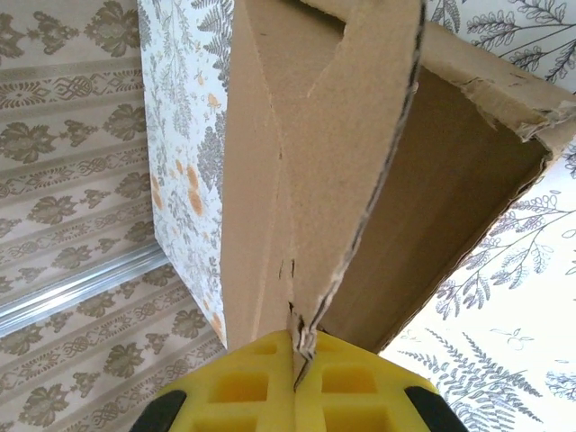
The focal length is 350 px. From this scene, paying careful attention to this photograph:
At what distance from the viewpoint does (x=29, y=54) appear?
398mm

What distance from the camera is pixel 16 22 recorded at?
0.372m

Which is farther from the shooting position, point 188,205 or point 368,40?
point 188,205

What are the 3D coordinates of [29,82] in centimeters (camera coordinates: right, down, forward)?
(-31.4, -16.0, 41.8)

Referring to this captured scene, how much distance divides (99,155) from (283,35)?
1.677 ft

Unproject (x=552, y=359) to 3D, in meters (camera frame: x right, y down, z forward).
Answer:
(0.138, 0.076, 0.183)

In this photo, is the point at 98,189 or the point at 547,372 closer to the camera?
the point at 547,372

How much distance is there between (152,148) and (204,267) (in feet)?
0.685

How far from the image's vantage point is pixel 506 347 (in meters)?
0.202

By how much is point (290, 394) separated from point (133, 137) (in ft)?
1.923

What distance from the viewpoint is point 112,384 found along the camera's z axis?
0.638 metres

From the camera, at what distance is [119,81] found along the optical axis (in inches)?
19.10

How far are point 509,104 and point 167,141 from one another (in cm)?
46.2

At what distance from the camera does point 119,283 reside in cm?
75.7

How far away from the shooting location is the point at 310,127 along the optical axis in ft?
0.268

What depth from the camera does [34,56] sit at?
15.86 inches

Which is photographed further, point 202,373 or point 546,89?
point 546,89

